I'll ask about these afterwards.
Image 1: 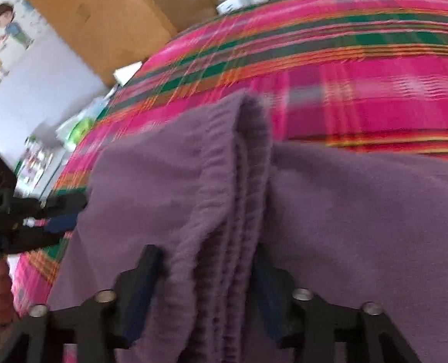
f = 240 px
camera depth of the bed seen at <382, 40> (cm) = 18.5
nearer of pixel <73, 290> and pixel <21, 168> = pixel <73, 290>
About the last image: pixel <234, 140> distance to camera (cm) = 11.3
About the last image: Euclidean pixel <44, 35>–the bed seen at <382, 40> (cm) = 181.4
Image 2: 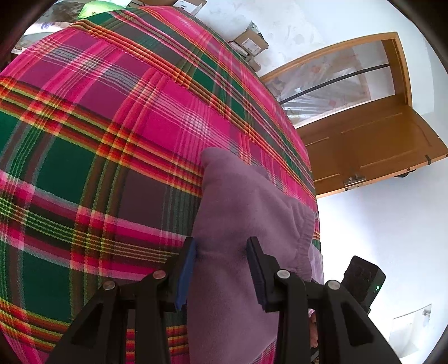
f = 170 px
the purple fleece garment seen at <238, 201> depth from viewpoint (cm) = 14.6
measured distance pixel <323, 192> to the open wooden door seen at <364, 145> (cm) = 59.8
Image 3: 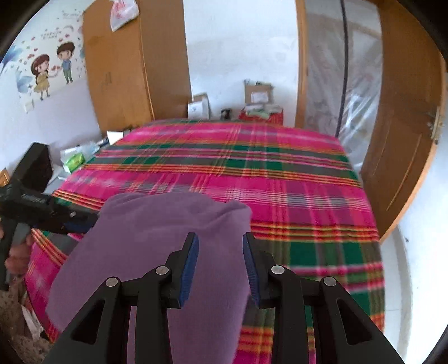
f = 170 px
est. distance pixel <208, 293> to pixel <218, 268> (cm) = 2.8
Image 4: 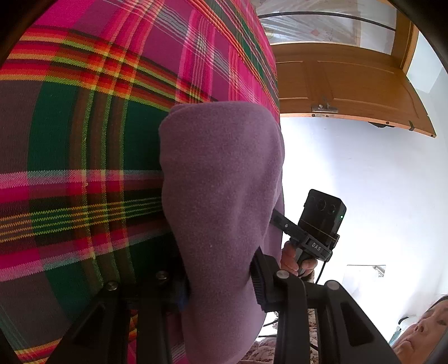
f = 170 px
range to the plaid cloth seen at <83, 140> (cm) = 6.1
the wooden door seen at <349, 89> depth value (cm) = 82.3
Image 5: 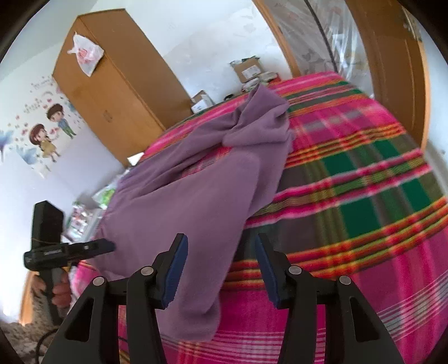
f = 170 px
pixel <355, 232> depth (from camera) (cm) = 11.3
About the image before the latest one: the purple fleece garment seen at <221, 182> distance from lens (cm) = 7.8
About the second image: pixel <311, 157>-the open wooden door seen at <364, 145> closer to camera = open wooden door seen at <364, 145>
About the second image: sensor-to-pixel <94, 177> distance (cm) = 8.9
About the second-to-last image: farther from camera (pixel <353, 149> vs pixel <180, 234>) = pixel <353, 149>
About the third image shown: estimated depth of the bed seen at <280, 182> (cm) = 30.2
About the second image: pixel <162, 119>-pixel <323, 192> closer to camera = pixel <162, 119>
